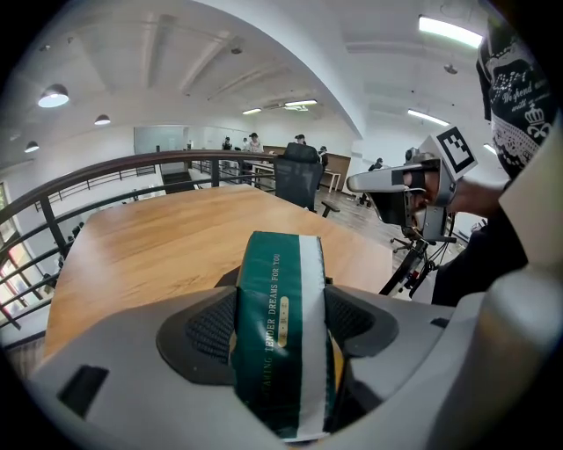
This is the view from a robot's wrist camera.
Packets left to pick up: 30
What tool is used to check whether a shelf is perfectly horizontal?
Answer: A spirit level
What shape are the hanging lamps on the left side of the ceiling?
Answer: They are rounded, like domes.
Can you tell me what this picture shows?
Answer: A gripper holds a green and white packet near a wooden table in a bright, open office-like room, with someone holding another device on the right and more people in the background.
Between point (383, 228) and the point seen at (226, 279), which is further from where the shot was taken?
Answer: point (383, 228)
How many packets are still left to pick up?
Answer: 30 packets
